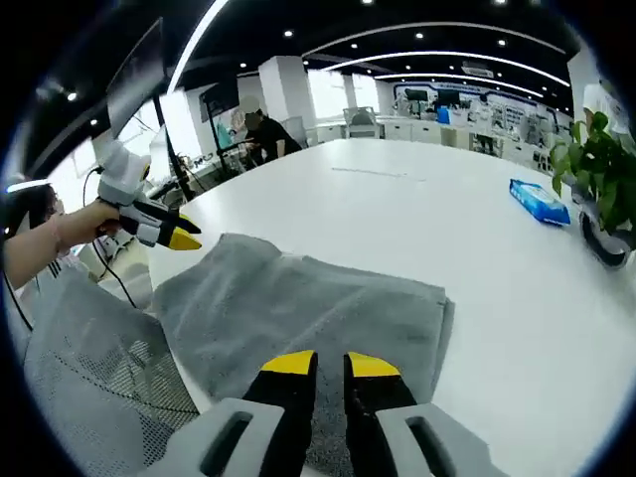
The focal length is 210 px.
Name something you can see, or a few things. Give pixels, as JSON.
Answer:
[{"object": "grey mesh chair", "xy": [89, 368]}]

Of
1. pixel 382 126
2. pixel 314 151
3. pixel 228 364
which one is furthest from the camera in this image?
pixel 382 126

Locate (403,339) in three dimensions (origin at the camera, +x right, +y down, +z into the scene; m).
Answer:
(0.062, 0.070, 0.150)

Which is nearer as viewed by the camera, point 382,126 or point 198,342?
point 198,342

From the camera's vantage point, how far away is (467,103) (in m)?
3.238

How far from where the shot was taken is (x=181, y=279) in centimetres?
24.6

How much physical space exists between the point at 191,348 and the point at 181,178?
837 mm

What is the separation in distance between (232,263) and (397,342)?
216 mm

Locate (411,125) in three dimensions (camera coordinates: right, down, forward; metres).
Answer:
(1.033, -1.540, 2.053)

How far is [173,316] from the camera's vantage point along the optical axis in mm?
203

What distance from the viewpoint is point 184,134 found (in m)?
2.578

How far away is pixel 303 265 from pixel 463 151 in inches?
36.97

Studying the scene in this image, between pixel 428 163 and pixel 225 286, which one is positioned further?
pixel 428 163

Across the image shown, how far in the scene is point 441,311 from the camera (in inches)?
6.36

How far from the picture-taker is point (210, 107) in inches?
50.40

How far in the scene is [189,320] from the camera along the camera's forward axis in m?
0.193

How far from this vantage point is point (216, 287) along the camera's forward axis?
0.748 feet

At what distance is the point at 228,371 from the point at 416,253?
0.812 ft
